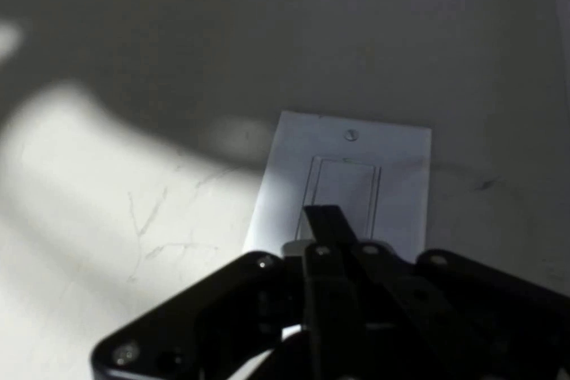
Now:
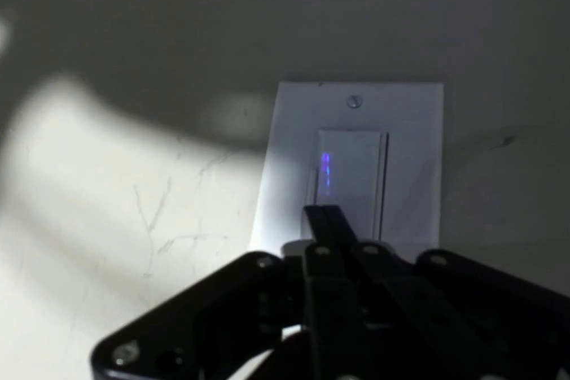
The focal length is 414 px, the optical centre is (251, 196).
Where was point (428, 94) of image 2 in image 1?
[417, 137]
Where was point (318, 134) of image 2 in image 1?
[314, 161]
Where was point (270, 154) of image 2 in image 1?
[268, 174]
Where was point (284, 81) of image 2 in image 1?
[287, 111]
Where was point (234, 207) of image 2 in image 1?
[228, 220]
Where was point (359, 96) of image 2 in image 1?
[356, 131]
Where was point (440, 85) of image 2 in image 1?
[428, 130]
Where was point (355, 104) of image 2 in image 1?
[352, 138]
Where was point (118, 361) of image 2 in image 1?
on the gripper
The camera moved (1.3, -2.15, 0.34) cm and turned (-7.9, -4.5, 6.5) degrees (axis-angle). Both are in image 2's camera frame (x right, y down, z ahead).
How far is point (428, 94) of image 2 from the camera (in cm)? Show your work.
Same point in image 1: (417, 137)
Lens distortion: small
Without the rotation = (417, 137) rotated by (7.9, 4.5, -6.5) degrees = (451, 52)
Shift in y = 52 - 94 = -42 px
Pixels from centre = 52 - 196 = -144 px
Depth = (focal length * move down - pixels from centre * move ahead) / shift = (414 * (-2.15) - (-144) * 0.34) / (-42) = (-890.1 - (-48.96)) / (-42) = -841.14 / (-42) = 20.0 cm
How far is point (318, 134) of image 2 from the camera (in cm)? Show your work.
Same point in image 1: (314, 161)
Lens distortion: small
Without the rotation = (314, 161) rotated by (7.9, 4.5, -6.5) degrees = (342, 92)
Shift in y = 92 - 134 = -42 px
Pixels from centre = 92 - 196 = -104 px
Depth = (focal length * move down - pixels from centre * move ahead) / shift = (414 * (-2.15) - (-104) * 0.34) / (-42) = (-890.1 - (-35.36)) / (-42) = -854.74 / (-42) = 20.4 cm
